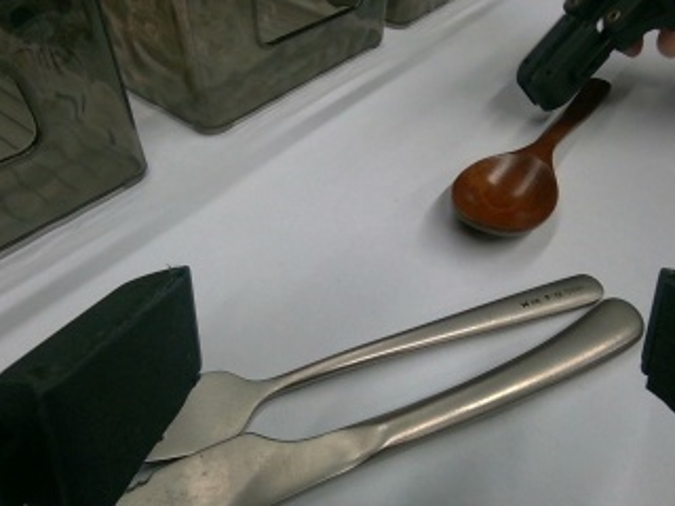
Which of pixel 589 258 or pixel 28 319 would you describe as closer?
pixel 28 319

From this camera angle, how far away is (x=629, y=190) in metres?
0.213

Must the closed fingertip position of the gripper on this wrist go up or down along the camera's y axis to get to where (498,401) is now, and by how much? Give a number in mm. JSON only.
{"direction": "down", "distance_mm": 37}

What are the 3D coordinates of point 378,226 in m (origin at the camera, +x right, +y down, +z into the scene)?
(0.017, -0.011, 0.189)

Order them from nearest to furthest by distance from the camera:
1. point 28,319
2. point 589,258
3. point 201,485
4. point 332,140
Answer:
point 201,485
point 28,319
point 589,258
point 332,140

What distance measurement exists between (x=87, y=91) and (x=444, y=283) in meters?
0.143

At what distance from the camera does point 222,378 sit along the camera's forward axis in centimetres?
14.2

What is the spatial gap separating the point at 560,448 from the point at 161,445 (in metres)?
0.113

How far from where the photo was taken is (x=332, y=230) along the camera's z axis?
187mm

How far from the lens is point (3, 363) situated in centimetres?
14.4

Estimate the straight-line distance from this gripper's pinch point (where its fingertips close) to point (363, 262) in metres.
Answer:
0.064

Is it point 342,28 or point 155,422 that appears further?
point 342,28

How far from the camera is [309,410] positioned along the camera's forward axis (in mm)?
136

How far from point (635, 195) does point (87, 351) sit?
23.5 centimetres

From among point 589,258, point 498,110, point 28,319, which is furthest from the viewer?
point 498,110

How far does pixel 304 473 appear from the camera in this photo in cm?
12.3

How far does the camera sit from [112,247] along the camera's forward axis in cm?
17.6

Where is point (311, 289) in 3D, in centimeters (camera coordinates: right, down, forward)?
(-0.9, 1.3, 16.6)

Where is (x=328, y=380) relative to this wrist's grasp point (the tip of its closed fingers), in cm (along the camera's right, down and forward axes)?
(-2.3, 3.2, 3.0)

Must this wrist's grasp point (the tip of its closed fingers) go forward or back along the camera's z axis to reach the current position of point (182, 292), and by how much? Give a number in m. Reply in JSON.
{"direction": "back", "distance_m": 0.026}

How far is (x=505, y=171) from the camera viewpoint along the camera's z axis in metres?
0.189

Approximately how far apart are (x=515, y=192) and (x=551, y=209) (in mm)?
17

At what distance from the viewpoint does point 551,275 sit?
17.4 cm

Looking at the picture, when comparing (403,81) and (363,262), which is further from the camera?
(403,81)

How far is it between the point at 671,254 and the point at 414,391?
135 millimetres

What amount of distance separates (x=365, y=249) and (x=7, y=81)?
0.410 ft

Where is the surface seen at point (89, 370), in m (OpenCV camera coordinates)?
(-0.033, 0.016, 0.064)
